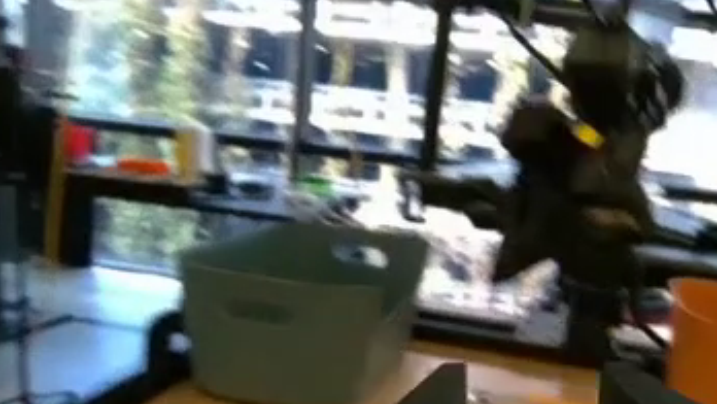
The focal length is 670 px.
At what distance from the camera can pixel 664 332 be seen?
740 millimetres

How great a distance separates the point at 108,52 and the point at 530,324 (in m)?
3.153

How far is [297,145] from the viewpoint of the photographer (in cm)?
326.4

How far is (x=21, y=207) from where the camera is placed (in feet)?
9.073

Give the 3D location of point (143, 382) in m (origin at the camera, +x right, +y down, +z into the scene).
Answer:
(-0.179, 0.154, 0.586)

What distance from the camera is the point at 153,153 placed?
107.48 inches

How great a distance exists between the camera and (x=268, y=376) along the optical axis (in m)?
0.562

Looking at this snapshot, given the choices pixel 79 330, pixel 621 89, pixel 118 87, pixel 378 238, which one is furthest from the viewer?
pixel 118 87

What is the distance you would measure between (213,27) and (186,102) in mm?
370

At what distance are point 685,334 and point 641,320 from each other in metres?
0.216

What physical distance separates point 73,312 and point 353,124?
5.148ft

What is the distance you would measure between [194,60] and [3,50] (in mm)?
1119

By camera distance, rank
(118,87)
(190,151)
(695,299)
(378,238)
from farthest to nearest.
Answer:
(118,87) → (190,151) → (378,238) → (695,299)

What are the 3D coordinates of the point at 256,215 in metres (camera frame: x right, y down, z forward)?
(-0.308, 0.048, 2.181)

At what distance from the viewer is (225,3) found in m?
3.294

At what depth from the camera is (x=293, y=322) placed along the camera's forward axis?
54.7cm

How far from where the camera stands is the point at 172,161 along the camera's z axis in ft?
8.412

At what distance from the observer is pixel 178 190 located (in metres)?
2.278

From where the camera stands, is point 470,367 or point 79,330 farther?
point 79,330

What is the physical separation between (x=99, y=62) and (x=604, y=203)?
11.096 ft

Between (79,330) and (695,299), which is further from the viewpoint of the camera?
(79,330)

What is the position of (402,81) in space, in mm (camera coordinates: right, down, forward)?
(213, -537, 3091)

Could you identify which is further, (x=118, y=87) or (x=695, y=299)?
(x=118, y=87)
